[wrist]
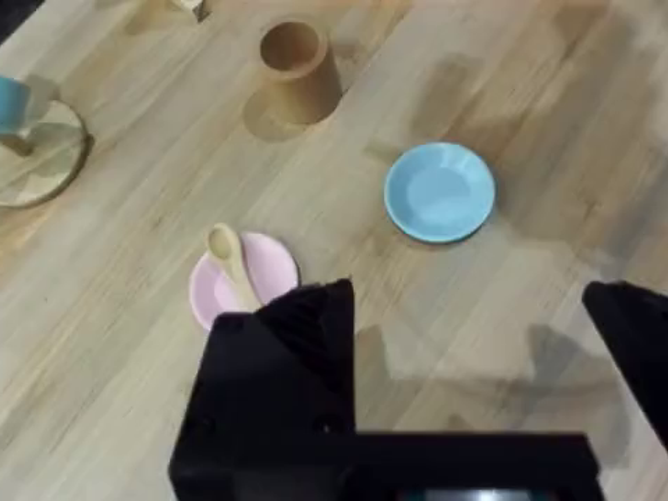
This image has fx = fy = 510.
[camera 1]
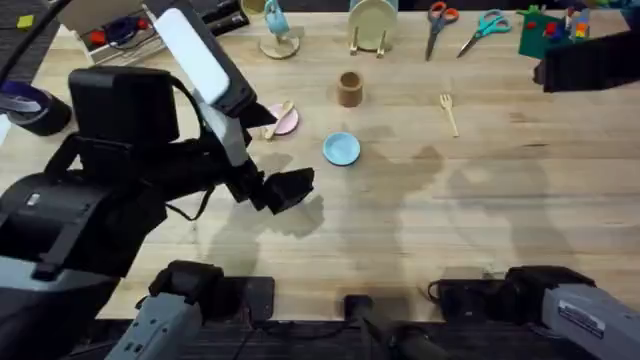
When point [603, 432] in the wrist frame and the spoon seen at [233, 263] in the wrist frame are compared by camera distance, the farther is the spoon seen at [233, 263] in the wrist frame.
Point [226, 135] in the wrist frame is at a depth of 422 millimeters.
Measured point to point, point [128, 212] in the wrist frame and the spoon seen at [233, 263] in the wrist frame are 111 millimeters apart.
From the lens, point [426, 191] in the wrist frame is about 375 millimeters away.
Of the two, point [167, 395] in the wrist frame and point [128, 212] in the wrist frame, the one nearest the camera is point [167, 395] in the wrist frame.
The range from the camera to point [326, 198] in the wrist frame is 390 millimeters.
